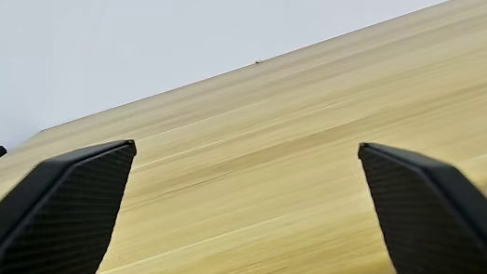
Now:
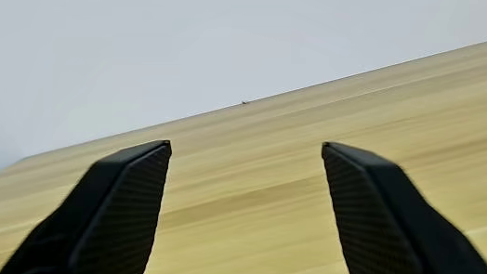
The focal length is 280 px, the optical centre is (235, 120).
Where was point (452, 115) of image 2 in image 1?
[474, 57]
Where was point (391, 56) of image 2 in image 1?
[402, 7]
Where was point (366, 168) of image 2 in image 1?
on the gripper
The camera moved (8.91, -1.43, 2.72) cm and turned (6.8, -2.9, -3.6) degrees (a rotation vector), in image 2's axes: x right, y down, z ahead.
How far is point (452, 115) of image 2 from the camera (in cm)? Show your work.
In image 1: (474, 57)
Lens distortion: small
Without the rotation = (474, 57) rotated by (-6.8, 2.9, 3.6) degrees = (498, 105)
Disparity in x = 498 - 452 = 46 px
Pixels from centre = 498 - 235 = 263 px
Depth = (focal length * move right - pixels from centre * move ahead) / disparity = (280 * 8.91 - 263 * 2.72) / 46 = (2494.8 - 715.36) / 46 = 1779.44 / 46 = 38.7 cm
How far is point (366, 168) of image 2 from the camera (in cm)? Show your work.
In image 1: it moves with the camera, so can't triangulate
Depth by eye ~ 7.0 cm
